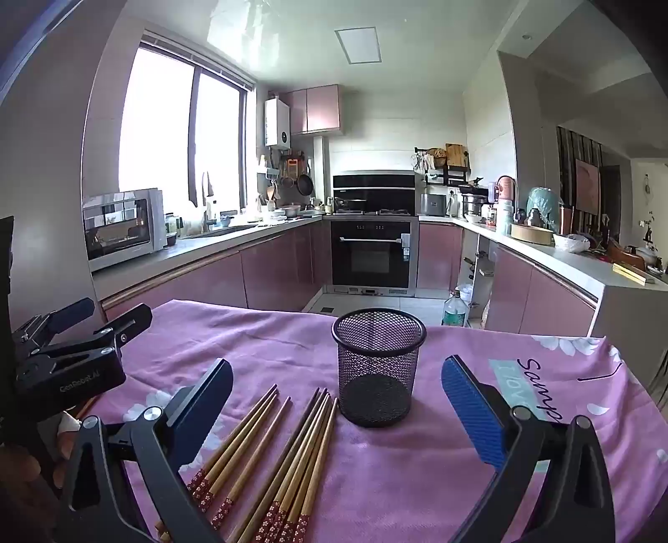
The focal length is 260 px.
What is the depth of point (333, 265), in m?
2.508
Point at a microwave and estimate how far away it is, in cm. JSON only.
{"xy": [124, 225], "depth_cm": 63.6}
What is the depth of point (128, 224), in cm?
65.2
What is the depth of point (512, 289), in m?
0.940
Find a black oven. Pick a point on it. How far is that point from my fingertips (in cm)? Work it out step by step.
Where the fingertips would meet: pixel (337, 359), depth ≈ 12.9 cm
Black oven: pixel (374, 255), depth ≈ 239.2 cm
Forward = object depth − fingertip depth = 239.2 − 12.9 = 226.3 cm
Right of the fingertips ≈ 36.7 cm
Down from the fingertips ≈ -35.3 cm
Distance = √(forward² + right² + down²) = √(226.3² + 36.7² + (-35.3)²) = 232.0 cm
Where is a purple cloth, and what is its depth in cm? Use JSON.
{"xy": [407, 481], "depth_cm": 16.3}
